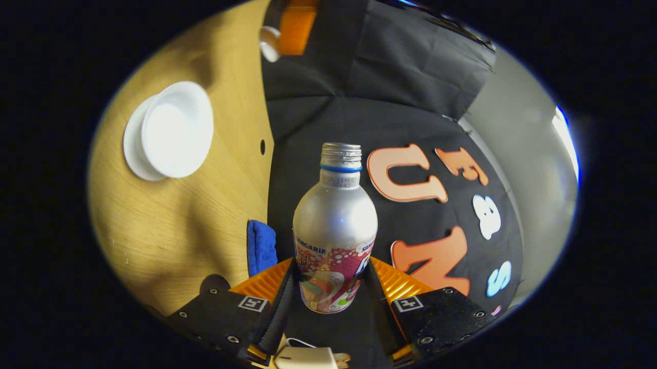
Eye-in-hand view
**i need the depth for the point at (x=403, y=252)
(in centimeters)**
43.1 centimeters

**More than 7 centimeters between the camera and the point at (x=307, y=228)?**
Yes

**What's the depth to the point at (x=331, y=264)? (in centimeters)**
9.5 centimeters

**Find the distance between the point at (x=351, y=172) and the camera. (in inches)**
3.7 inches

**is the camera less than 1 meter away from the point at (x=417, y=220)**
Yes

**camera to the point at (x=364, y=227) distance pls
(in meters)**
0.093 meters

